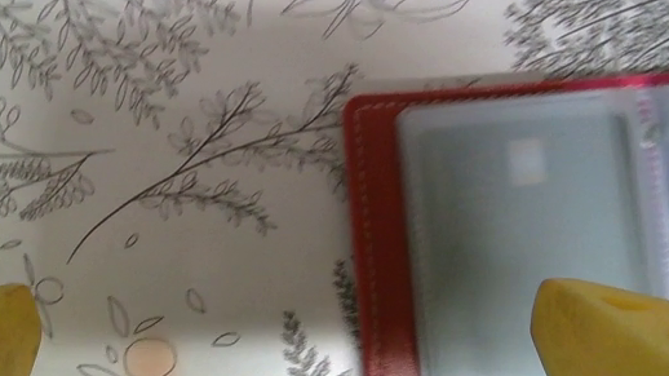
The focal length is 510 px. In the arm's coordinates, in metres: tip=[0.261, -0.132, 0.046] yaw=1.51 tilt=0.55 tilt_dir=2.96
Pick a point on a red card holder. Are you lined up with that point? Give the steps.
Red card holder: at (371, 145)
Spot straight below the gripper: (276, 269)
Gap right in the image ≈ 0.025 m
Gap up in the image ≈ 0.032 m
Image right, in the arm's axes = (cos(yaw), sin(yaw)) = (cos(1.51), sin(1.51)) = (0.061, 0.998)
Image up, in the arm's axes = (-sin(yaw), cos(yaw)) = (-0.998, 0.061)
Move = gap right * image right + gap up * image up = 0.025 * (0.061, 0.998) + 0.032 * (-0.998, 0.061) = (-0.030, 0.027) m
Target = tip + move = (0.261, -0.132) + (-0.030, 0.027) = (0.231, -0.105) m
Length of the move = sqrt((-0.030)^2 + 0.027^2) = 0.040 m
Lined up (within 0.02 m)? 0.040 >= 0.02, so no
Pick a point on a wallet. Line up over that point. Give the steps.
Wallet: at (488, 191)
Spot straight below the gripper: (276, 269)
Gap right in the image ≈ 0.056 m
Gap up in the image ≈ 0.018 m
Image right, in the arm's axes = (cos(yaw), sin(yaw)) = (cos(1.51), sin(1.51)) = (0.061, 0.998)
Image up, in the arm's axes = (-sin(yaw), cos(yaw)) = (-0.998, 0.061)
Move = gap right * image right + gap up * image up = 0.056 * (0.061, 0.998) + 0.018 * (-0.998, 0.061) = (-0.015, 0.057) m
Target = tip + move = (0.261, -0.132) + (-0.015, 0.057) = (0.246, -0.075) m
Length of the move = sqrt((-0.015)^2 + 0.057^2) = 0.059 m
Lined up already (within 0.02 m)? 0.059 >= 0.02, so no
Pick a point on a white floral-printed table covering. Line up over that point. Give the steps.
White floral-printed table covering: at (110, 75)
Spot straight below the gripper: (276, 269)
Gap right in the image ≈ -0.042 m
Gap up in the image ≈ 0.051 m
Image right, in the arm's axes = (cos(yaw), sin(yaw)) = (cos(1.51), sin(1.51)) = (0.061, 0.998)
Image up, in the arm's axes = (-sin(yaw), cos(yaw)) = (-0.998, 0.061)
Move = gap right * image right + gap up * image up = -0.042 * (0.061, 0.998) + 0.051 * (-0.998, 0.061) = (-0.053, -0.039) m
Target = tip + move = (0.261, -0.132) + (-0.053, -0.039) = (0.208, -0.171) m
Length of the move = sqrt((-0.053)^2 + (-0.039)^2) = 0.066 m
Lined up already (within 0.02 m)? 0.066 >= 0.02, so no
